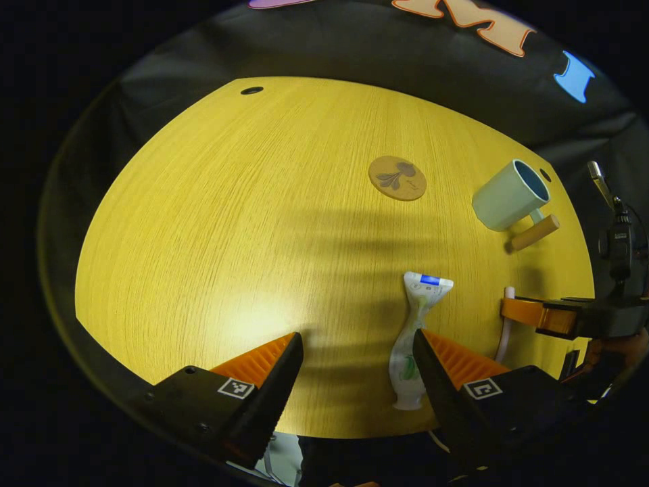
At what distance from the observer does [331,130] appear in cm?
28.0

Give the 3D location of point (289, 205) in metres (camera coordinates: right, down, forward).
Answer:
(-0.038, -0.045, 0.227)

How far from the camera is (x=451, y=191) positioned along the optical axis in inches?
10.13

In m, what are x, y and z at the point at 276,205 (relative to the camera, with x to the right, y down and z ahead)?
(-0.053, -0.046, 0.227)

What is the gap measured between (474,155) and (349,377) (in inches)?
17.45

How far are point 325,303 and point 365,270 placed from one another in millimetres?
52

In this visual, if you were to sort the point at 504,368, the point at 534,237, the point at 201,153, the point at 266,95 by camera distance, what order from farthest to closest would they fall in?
1. the point at 266,95
2. the point at 201,153
3. the point at 534,237
4. the point at 504,368

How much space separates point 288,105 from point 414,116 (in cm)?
23.7

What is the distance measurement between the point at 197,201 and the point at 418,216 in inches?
10.19

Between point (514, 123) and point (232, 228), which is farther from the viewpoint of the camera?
point (514, 123)

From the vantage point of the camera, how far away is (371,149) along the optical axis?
27.3cm

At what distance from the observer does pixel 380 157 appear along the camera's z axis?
26.7 centimetres

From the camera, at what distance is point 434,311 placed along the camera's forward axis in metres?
0.189

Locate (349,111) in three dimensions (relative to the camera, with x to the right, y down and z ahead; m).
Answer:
(0.031, -0.257, 0.305)

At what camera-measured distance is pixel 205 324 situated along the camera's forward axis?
171mm

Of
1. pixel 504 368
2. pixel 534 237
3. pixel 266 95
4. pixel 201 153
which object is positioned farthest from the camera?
pixel 266 95

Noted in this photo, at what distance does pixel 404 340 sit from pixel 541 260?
30.1 cm

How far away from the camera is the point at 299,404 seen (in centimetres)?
14.6

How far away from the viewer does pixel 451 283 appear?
0.554 ft

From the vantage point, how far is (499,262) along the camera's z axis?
0.215 meters

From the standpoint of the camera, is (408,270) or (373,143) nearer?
(408,270)

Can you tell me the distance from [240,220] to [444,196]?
0.255 m

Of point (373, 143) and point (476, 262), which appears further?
point (373, 143)
